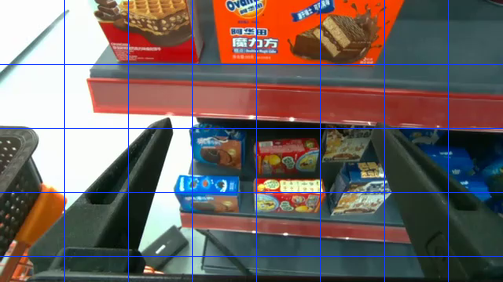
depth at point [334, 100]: 0.280m
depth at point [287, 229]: 0.614m
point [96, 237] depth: 0.068m
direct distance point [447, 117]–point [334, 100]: 0.128m
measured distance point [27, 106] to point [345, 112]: 1.874m
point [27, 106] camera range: 1.509m
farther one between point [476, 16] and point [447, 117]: Point [476, 16]
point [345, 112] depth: 0.287m
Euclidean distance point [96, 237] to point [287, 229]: 0.586m
